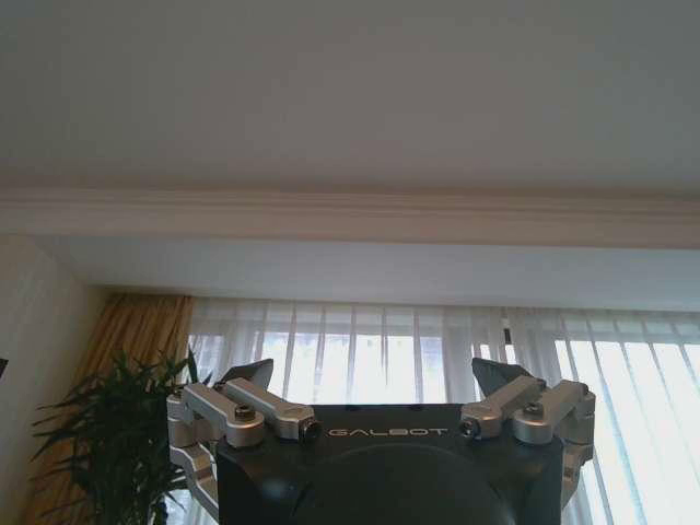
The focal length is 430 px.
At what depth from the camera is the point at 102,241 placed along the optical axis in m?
1.981

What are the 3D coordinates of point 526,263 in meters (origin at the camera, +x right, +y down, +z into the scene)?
(0.823, -0.018, 2.026)

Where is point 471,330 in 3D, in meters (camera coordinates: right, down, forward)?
(0.737, 0.393, 2.644)

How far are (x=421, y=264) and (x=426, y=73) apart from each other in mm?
917

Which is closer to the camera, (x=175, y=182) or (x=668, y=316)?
(x=175, y=182)

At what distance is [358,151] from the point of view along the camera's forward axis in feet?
5.741

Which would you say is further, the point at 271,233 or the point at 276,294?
the point at 276,294

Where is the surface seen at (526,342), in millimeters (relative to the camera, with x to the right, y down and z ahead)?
(1068, 465, 2627)

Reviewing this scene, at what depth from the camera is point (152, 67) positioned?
142.5 centimetres

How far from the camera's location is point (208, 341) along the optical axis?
263.2cm

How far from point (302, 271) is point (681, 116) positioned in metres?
1.692

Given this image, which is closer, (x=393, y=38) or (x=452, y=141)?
(x=393, y=38)

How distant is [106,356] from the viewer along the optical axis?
7.783 ft

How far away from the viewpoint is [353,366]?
2.516 metres

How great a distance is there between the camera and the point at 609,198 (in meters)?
1.946

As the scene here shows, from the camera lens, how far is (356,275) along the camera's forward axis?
2233 millimetres

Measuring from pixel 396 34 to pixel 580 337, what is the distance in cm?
217.2

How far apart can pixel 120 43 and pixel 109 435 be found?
1338 millimetres

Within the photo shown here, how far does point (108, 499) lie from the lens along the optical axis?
1.496 m

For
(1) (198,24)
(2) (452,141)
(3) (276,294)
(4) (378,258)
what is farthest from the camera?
(3) (276,294)

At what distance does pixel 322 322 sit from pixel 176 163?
127.1cm

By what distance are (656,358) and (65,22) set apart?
3240 mm

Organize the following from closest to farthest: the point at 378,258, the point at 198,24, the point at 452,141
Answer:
the point at 198,24 < the point at 452,141 < the point at 378,258
